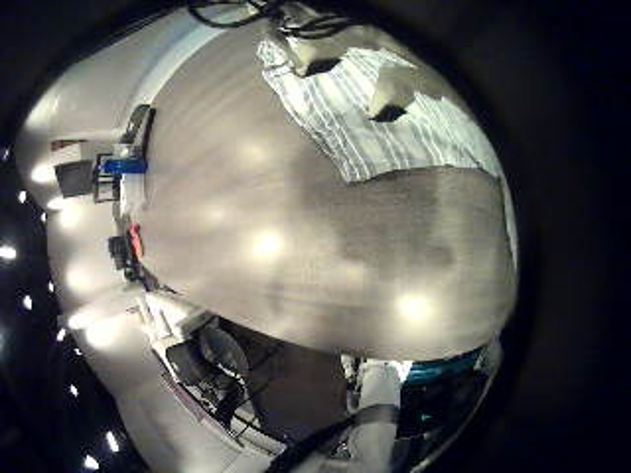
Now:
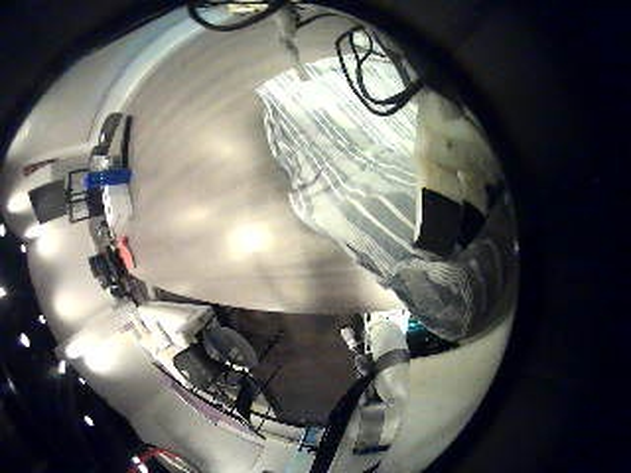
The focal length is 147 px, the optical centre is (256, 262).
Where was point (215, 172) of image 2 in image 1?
[221, 172]
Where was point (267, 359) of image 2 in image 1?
[260, 369]
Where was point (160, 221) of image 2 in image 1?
[169, 216]
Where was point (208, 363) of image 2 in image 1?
[199, 362]
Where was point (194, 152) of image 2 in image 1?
[205, 150]
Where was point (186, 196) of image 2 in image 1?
[193, 194]
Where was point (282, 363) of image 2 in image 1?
[275, 376]
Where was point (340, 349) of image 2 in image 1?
[336, 376]
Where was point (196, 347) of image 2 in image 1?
[191, 344]
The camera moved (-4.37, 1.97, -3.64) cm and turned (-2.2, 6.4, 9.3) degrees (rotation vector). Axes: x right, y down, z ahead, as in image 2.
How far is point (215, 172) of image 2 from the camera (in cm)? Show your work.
In image 1: (221, 172)
Lens distortion: too large to triangulate
Depth ≈ 30.3 cm
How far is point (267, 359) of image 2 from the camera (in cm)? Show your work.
In image 1: (260, 369)
Lens distortion: too large to triangulate
Depth ≈ 177.6 cm
